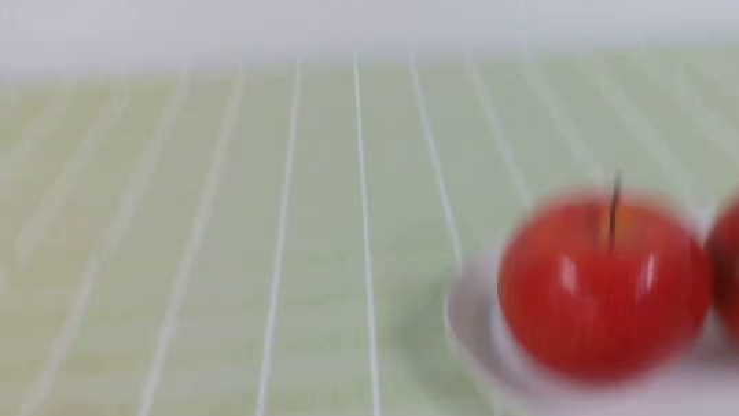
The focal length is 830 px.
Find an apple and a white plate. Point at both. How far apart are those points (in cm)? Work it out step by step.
Apple: at (606, 275), depth ≈ 29.1 cm
White plate: at (719, 391), depth ≈ 32.9 cm
Gap across the image ≈ 6.8 cm
Depth gap = 32.9 - 29.1 = 3.8 cm
Total distance = √(gap across the image² + depth gap²) = √(6.8² + 3.8²) = 7.8 cm
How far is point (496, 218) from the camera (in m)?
0.463
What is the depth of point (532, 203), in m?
0.475
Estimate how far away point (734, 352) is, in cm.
34.8
